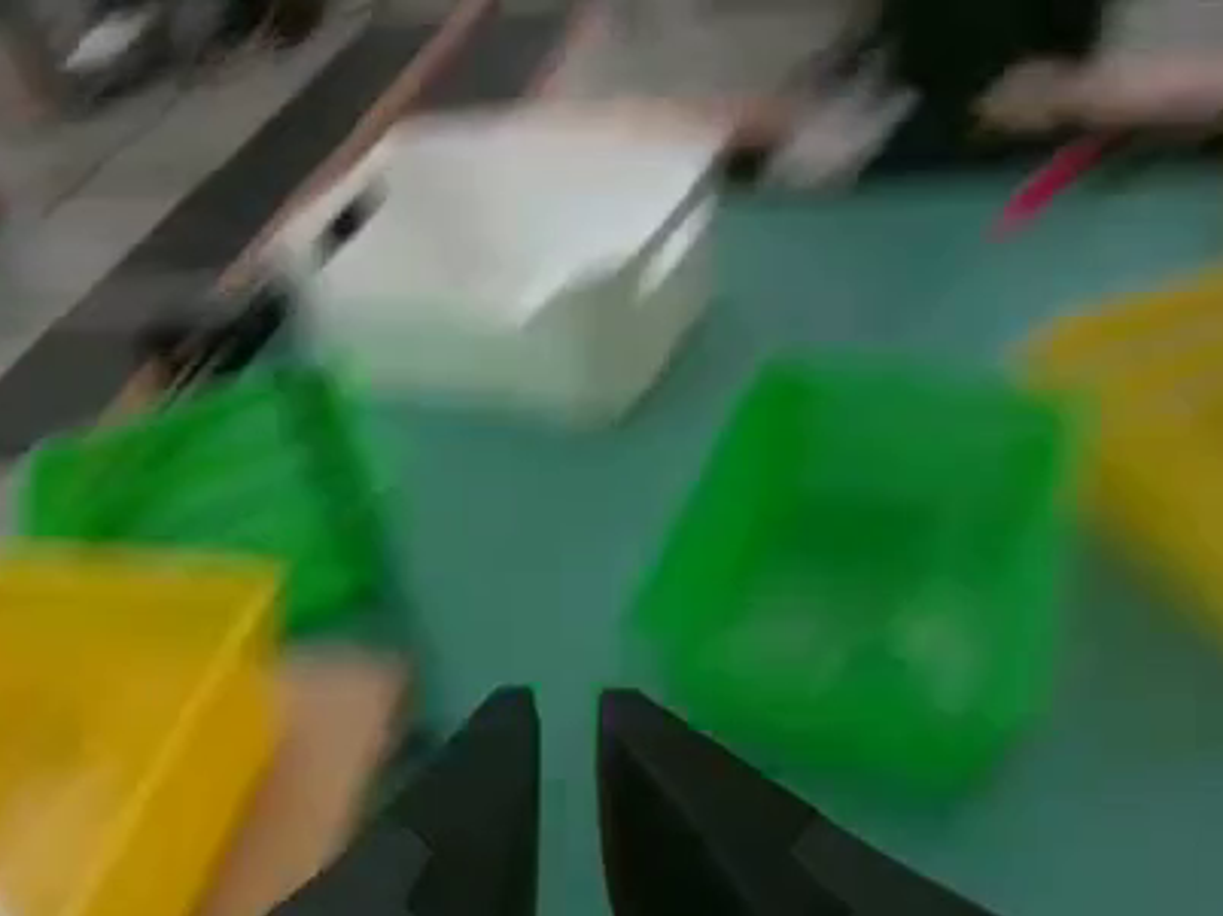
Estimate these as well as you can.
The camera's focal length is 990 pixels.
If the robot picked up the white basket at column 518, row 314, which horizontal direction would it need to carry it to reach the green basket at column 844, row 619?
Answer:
right
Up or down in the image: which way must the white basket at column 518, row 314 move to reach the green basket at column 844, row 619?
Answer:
down
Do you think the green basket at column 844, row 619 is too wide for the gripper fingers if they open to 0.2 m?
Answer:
no
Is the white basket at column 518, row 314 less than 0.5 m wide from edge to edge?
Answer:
yes
